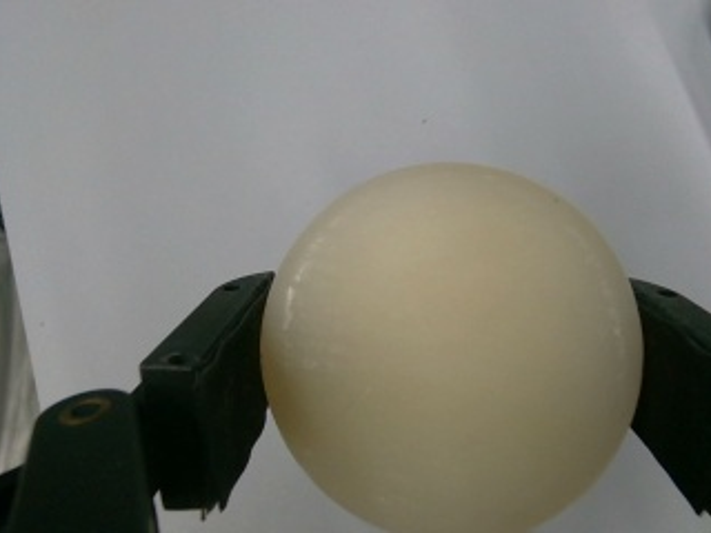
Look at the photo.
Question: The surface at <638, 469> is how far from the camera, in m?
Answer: The surface at <638, 469> sits about 0.145 m away.

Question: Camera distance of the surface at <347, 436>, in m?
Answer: About 0.078 m from the camera.

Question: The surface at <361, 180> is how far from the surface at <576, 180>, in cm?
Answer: Straight line: 7.6 cm.

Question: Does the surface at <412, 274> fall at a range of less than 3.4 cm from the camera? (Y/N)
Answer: N

